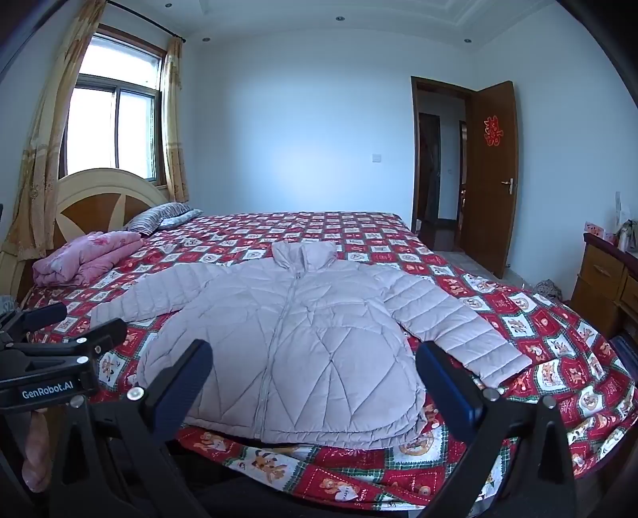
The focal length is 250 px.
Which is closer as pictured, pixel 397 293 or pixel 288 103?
pixel 397 293

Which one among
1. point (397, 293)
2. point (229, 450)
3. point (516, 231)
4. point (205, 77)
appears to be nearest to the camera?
point (229, 450)

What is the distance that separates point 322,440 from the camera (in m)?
0.261

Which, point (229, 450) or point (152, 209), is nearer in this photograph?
point (229, 450)

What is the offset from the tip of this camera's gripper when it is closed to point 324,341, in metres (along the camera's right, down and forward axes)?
(0.020, 0.073, 0.251)

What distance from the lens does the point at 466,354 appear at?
1.051 feet

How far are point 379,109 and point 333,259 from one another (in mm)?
2173

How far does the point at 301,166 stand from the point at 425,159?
246.6cm

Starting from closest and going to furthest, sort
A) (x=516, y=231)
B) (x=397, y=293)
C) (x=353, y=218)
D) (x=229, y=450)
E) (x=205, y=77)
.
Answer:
(x=229, y=450) → (x=397, y=293) → (x=353, y=218) → (x=516, y=231) → (x=205, y=77)

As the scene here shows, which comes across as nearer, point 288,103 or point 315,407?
point 315,407

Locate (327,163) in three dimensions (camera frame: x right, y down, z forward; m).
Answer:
(0.166, -1.112, 2.336)

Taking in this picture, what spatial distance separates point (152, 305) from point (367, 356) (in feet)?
1.713

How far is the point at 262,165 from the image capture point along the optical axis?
237.8cm

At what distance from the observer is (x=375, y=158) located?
89.32 inches

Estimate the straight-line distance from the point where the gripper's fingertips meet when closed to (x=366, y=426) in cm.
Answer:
21.1

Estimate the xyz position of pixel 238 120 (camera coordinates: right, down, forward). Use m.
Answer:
(-0.791, -1.634, 2.182)

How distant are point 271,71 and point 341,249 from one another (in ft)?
7.719

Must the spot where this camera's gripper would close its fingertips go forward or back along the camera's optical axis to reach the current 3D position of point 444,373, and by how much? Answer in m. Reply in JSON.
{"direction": "back", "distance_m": 0.047}

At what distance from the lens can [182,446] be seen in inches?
9.07

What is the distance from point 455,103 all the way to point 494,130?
7.315 ft

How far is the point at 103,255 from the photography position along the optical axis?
791 mm

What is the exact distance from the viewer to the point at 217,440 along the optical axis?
0.853 ft

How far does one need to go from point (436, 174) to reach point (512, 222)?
233.0 cm

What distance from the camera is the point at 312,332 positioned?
1.327ft

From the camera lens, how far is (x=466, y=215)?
8.126 ft

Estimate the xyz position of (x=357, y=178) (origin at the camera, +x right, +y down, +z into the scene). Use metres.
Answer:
(0.472, -0.968, 2.371)

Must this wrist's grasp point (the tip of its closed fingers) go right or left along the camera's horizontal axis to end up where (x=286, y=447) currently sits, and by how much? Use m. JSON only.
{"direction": "left", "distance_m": 0.035}
